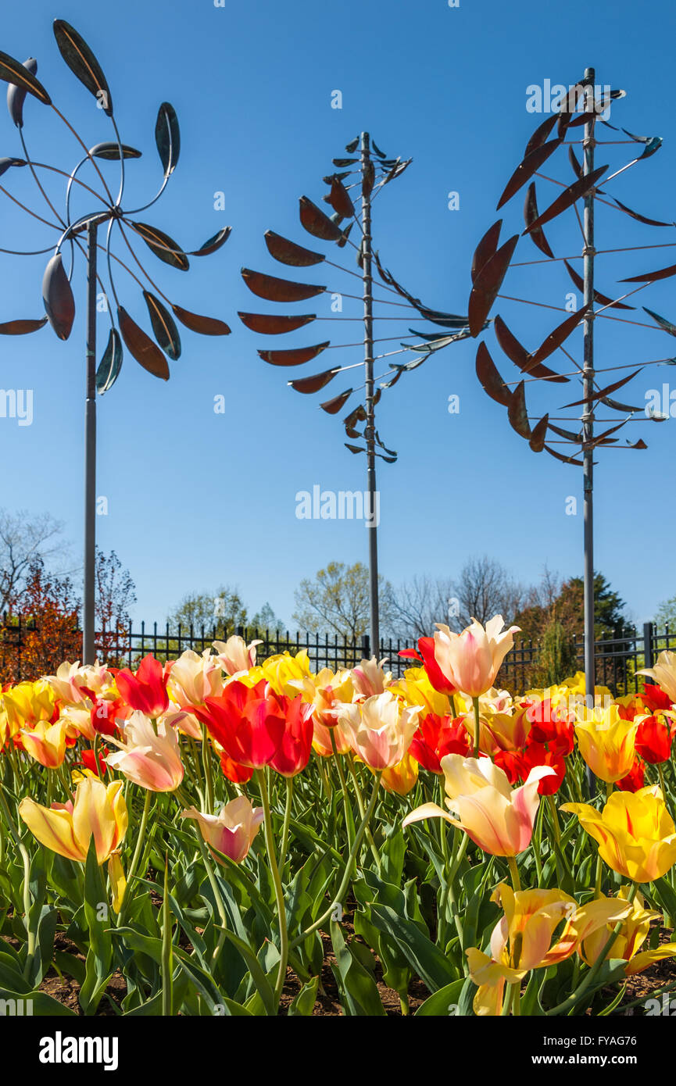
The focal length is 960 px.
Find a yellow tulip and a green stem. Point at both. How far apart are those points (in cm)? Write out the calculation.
Yellow tulip: at (533, 937), depth ≈ 79.5 cm
Green stem: at (277, 888), depth ≈ 93.7 cm
Gap in the image plane ≈ 22.0 cm
Depth gap = 93.7 − 79.5 = 14.2 cm
Total distance = √(gap in the image plane² + depth gap²) = √(22.0² + 14.2²) = 26.2 cm
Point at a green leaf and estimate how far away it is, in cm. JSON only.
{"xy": [355, 980], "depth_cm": 106.5}
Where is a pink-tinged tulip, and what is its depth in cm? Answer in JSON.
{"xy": [487, 804], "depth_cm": 85.4}
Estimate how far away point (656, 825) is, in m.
0.911
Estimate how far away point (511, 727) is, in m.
1.404
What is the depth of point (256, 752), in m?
1.047
